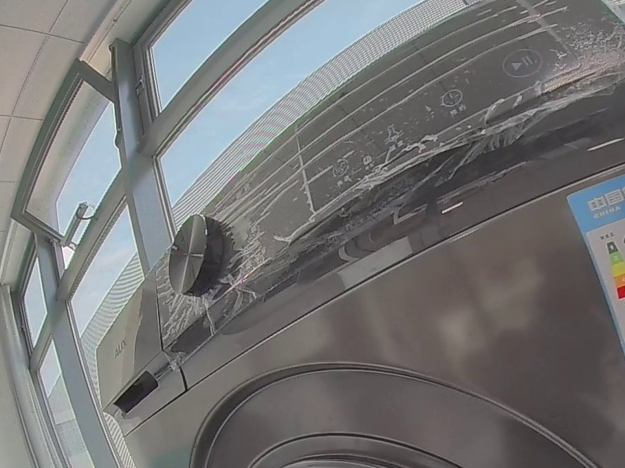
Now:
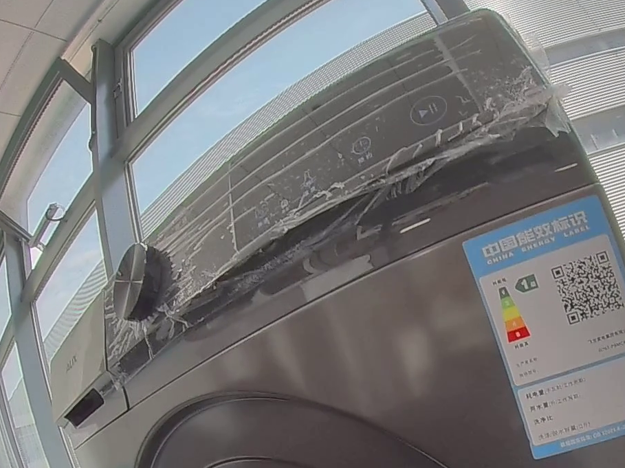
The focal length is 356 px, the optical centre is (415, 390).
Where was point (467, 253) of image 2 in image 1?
[572, 207]
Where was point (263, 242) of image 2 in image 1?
[346, 200]
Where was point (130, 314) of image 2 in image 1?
[189, 289]
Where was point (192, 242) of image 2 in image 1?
[259, 208]
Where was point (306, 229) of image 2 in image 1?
[396, 184]
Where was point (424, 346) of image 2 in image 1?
[523, 306]
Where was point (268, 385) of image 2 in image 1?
[348, 353]
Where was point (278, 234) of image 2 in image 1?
[363, 191]
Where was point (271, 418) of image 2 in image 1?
[351, 390]
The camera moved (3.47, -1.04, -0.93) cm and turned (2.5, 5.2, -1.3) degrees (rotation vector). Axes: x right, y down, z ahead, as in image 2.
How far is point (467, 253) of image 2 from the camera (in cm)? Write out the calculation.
Match in image 1: (572, 207)
Lens distortion: too large to triangulate
Depth by eye: about 15.9 cm
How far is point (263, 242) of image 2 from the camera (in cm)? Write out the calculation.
Match in image 1: (346, 200)
Lens distortion: too large to triangulate
Depth by eye: about 18.1 cm
